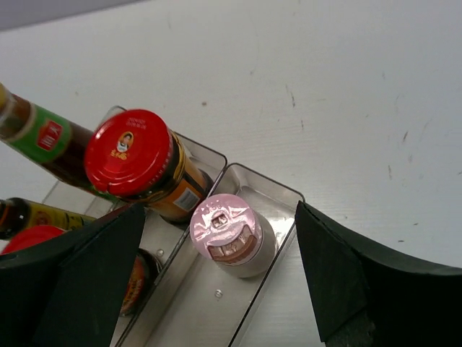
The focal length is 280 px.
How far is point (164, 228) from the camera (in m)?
0.315
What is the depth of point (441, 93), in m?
0.300
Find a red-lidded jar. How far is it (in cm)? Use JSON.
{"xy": [137, 160], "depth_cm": 18.8}
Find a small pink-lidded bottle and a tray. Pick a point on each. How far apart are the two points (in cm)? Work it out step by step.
Small pink-lidded bottle: at (232, 235), depth ≈ 18.6 cm
Tray: at (214, 303), depth ≈ 27.7 cm
Difference in the image plane ≈ 8.8 cm
Depth difference = 27.7 - 18.6 = 9.1 cm
Straight-line distance = √(difference in the image plane² + depth difference²) = √(8.8² + 9.1²) = 12.7 cm
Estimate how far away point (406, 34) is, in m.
0.335
